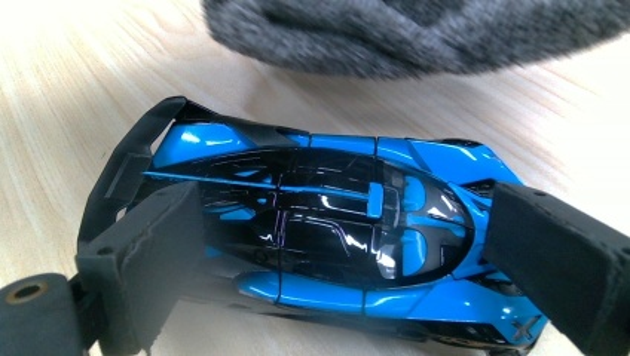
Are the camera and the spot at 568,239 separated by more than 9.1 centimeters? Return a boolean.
False
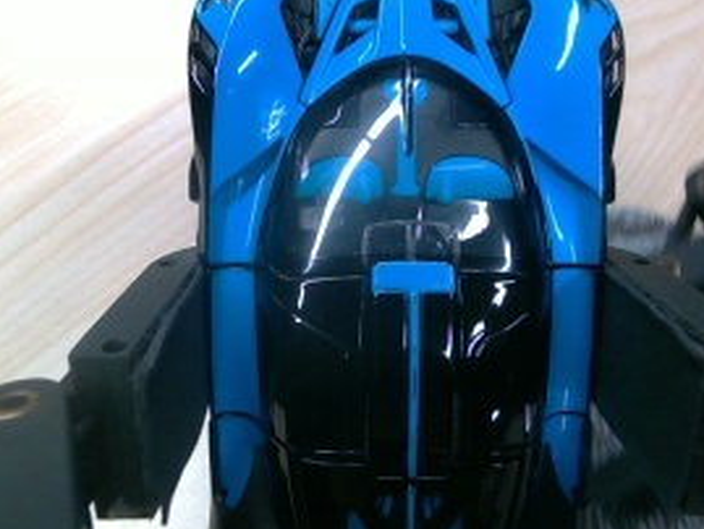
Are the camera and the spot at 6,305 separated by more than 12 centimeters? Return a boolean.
True
